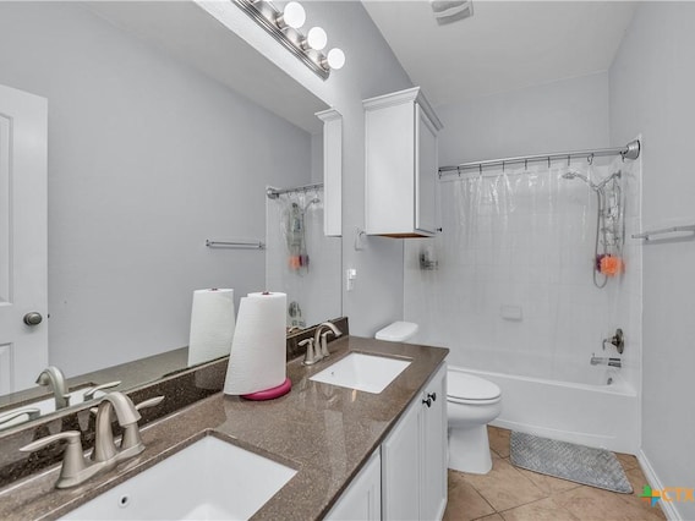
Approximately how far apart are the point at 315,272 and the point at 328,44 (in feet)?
3.76

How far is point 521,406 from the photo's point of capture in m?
2.31

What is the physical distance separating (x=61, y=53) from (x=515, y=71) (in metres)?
2.87

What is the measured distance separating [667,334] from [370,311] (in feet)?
4.96

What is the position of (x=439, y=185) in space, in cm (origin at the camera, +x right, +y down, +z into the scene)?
(79, -64, 284)

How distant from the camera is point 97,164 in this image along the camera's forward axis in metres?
0.75

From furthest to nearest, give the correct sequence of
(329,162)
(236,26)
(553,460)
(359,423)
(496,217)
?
1. (496,217)
2. (553,460)
3. (329,162)
4. (236,26)
5. (359,423)

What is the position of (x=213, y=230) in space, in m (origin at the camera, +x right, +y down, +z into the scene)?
(-0.41, -0.09, 1.04)

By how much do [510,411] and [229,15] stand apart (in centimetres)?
273

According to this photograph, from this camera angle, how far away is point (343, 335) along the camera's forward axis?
174 cm

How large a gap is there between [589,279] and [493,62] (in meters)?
1.75

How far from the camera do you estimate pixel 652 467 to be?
1764 mm

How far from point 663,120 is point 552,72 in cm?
122

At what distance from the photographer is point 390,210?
1919mm

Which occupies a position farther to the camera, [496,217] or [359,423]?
[496,217]

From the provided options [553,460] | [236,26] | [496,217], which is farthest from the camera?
[496,217]

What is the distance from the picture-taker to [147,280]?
864mm

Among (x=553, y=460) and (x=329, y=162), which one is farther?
(x=553, y=460)

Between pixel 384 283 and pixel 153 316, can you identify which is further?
pixel 384 283

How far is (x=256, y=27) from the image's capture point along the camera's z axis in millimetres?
1204

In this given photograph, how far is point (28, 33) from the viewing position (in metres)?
0.64

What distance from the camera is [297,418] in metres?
0.86

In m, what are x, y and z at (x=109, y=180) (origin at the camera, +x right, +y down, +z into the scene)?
(-0.55, -0.18, 0.77)
